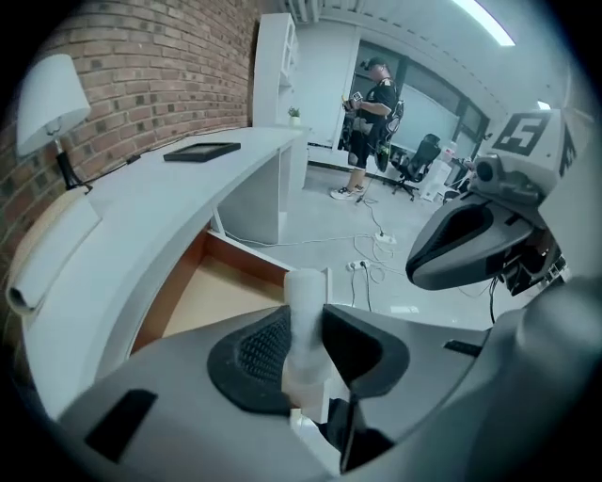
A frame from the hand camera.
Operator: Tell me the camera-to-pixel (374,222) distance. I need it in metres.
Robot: 1.46 m
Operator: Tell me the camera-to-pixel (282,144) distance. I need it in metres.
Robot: 0.42 m
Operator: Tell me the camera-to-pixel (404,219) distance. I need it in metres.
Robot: 1.62 m
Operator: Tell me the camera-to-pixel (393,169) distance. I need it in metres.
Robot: 2.46 m
